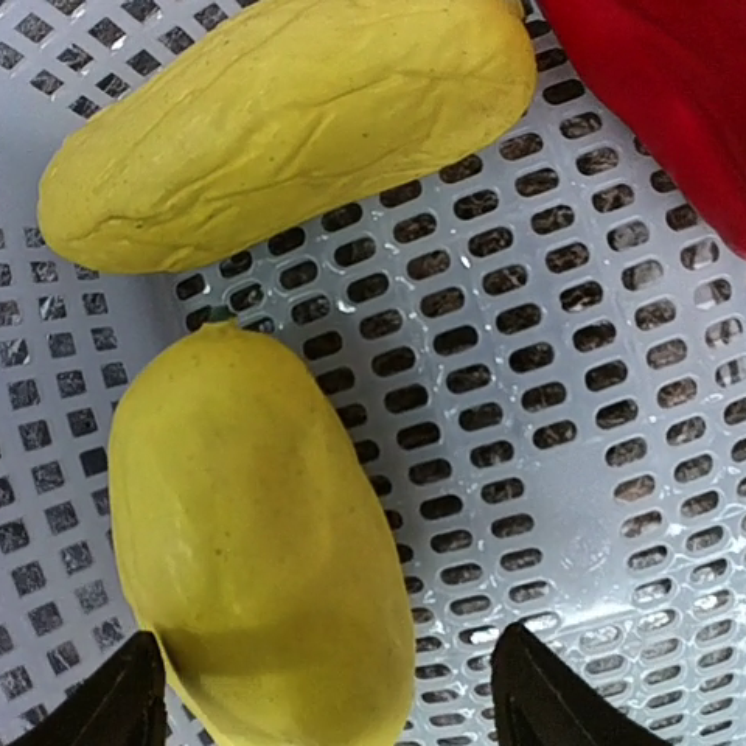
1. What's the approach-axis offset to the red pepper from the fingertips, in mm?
around 7 millimeters
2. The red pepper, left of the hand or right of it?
right
